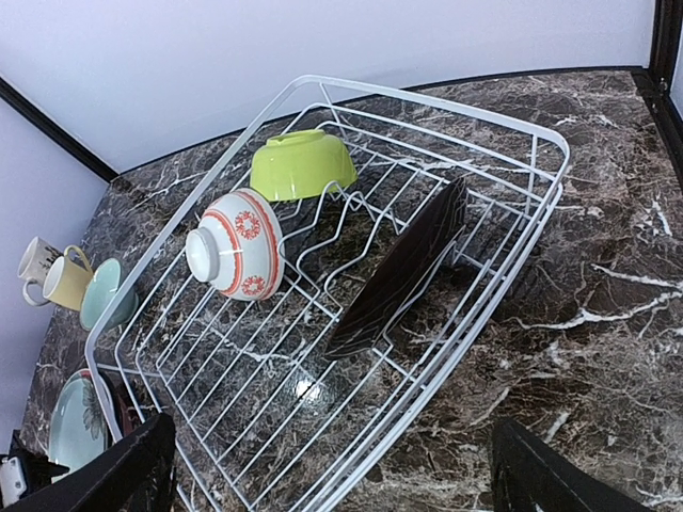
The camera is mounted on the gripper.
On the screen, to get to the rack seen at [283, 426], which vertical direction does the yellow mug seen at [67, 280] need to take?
Down
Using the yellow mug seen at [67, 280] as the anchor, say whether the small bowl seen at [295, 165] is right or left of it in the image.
Right
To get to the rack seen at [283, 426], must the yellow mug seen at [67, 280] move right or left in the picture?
Right
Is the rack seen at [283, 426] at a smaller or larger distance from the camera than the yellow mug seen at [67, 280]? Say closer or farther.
Closer
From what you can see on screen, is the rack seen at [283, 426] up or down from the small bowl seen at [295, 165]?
Down
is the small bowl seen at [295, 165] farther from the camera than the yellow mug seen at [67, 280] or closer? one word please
Closer
